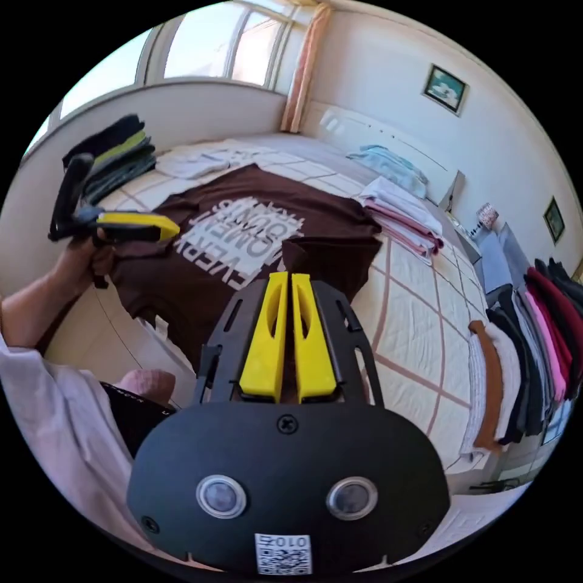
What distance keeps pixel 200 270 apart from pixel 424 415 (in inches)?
18.18

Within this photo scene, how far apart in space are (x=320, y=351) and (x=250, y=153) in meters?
1.013

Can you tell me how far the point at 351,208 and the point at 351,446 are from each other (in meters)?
0.543

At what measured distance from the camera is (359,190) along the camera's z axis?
2.121 feet

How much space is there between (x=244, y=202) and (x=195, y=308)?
11.49 inches

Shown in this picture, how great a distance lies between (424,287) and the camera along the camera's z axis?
37.3 centimetres

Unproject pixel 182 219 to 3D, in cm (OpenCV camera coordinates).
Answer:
(-23.8, -17.1, 30.2)

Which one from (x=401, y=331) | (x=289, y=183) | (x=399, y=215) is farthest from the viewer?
(x=289, y=183)

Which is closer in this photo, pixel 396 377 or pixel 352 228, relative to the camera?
pixel 396 377

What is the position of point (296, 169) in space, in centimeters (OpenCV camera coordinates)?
(1.9, -56.3, 62.5)

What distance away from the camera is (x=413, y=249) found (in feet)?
1.462

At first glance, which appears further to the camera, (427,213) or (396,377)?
(427,213)

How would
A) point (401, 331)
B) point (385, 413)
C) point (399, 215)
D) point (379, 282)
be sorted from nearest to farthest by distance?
1. point (385, 413)
2. point (401, 331)
3. point (379, 282)
4. point (399, 215)

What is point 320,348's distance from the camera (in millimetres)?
73

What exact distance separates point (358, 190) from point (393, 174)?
1.020 metres

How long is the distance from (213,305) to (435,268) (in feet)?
2.143

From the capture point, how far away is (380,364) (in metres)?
0.237

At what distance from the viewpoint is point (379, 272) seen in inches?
13.78

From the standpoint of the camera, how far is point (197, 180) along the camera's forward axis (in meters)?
0.432

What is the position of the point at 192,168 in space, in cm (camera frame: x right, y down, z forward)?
(-37.4, -48.9, 46.6)

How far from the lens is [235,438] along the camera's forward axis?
0.132ft

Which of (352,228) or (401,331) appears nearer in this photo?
(401,331)

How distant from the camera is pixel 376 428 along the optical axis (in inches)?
1.65
